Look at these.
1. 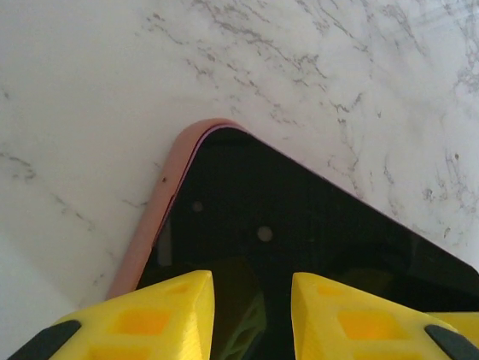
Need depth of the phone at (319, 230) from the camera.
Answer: 11.9 cm
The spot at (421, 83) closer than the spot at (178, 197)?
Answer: No
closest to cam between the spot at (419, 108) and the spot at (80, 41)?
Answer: The spot at (80, 41)
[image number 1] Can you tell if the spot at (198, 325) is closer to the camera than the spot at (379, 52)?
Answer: Yes
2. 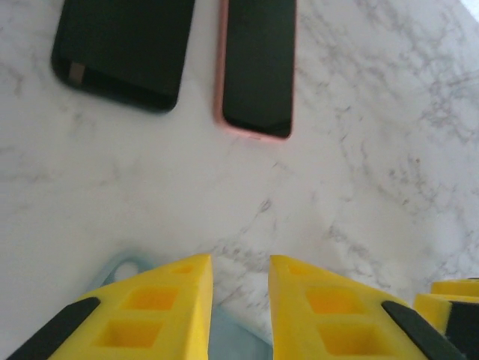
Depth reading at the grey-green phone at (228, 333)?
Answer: 21.0 cm
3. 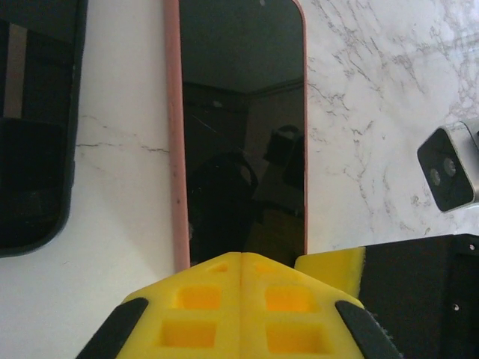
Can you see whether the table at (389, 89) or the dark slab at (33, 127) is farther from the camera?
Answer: The table
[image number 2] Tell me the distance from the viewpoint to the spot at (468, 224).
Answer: 47.0 cm
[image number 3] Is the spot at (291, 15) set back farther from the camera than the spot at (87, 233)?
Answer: Yes
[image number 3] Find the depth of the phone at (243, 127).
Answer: 13.3 cm
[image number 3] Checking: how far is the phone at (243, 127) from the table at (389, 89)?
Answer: 16.1 cm
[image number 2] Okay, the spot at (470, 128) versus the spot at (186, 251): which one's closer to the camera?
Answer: The spot at (186, 251)
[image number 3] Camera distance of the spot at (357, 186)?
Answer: 20.7 cm
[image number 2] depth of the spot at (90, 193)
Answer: 17.0 cm
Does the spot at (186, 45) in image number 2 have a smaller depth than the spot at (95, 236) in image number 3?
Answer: No
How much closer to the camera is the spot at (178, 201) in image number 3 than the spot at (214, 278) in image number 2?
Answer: 9.2 cm
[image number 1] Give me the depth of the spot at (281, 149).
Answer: 13.8 cm
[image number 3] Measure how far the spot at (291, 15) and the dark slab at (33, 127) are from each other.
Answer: 12.6 cm
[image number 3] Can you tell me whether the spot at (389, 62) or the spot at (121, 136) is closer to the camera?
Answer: The spot at (121, 136)
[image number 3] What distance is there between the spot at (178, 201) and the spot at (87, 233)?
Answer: 3.5 cm
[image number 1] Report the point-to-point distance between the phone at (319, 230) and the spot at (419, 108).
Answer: 16.1 cm
